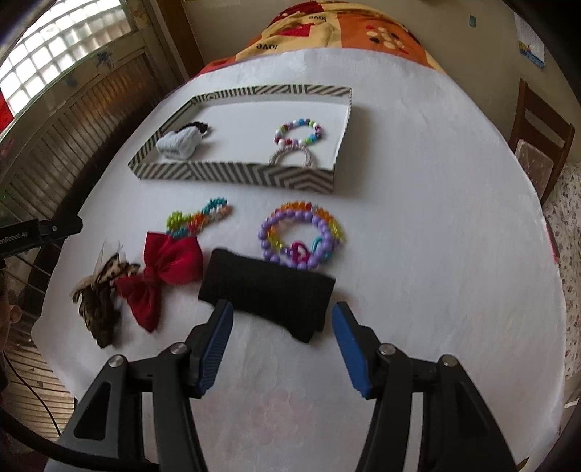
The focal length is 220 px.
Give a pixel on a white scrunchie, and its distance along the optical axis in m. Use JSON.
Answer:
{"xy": [177, 142], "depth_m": 0.276}

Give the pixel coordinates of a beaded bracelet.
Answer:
[299,133]

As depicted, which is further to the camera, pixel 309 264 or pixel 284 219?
pixel 284 219

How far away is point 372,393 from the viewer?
0.201ft

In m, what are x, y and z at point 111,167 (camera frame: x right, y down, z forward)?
(-0.385, -0.183, 0.374)

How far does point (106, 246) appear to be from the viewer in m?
0.21

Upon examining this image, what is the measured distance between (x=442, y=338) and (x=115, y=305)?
35.0cm

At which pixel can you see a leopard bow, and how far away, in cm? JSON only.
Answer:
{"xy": [100, 291], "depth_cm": 19.8}

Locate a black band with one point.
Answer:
[269,291]

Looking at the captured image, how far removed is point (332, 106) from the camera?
12.53 inches

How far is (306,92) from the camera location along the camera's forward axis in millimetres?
321

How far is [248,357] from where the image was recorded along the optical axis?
168 mm

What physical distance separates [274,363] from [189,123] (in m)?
0.42

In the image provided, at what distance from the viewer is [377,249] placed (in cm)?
19.4

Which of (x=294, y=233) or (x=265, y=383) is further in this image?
(x=294, y=233)

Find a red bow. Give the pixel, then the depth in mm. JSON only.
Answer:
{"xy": [163, 272], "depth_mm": 202}

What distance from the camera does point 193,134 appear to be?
0.29 meters

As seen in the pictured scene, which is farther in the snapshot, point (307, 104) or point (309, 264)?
point (307, 104)

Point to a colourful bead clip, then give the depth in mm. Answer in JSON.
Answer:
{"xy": [198, 220], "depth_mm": 230}

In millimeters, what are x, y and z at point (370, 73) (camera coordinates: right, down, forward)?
(180, -351, 317)

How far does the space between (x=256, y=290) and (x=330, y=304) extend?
63 millimetres

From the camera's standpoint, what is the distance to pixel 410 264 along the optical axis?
0.18m

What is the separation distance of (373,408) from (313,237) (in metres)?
0.16
